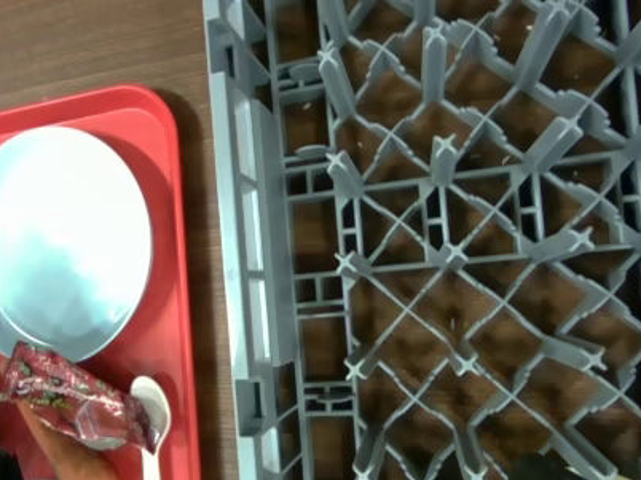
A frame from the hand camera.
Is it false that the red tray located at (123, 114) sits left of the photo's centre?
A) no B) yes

A)

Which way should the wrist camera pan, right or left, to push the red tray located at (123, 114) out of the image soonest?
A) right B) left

A)

